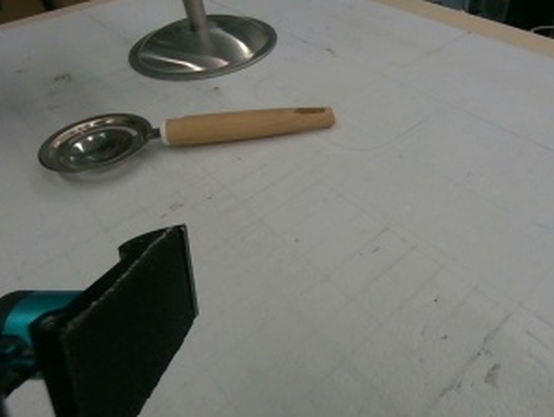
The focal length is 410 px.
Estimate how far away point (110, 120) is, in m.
0.302
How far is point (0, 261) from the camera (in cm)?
22.5
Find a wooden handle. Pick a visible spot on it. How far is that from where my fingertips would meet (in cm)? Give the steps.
Where the fingertips would meet: pixel (371, 246), depth ≈ 11.2 cm
Wooden handle: pixel (216, 127), depth ≈ 28.3 cm
Forward = object depth - fingertip depth = 28.3 - 11.2 = 17.1 cm
Right of the fingertips ≈ -9.5 cm
Down from the fingertips ≈ -7.3 cm
Total distance = √(forward² + right² + down²) = √(17.1² + (-9.5)² + (-7.3)²) = 20.9 cm
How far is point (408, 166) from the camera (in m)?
0.267
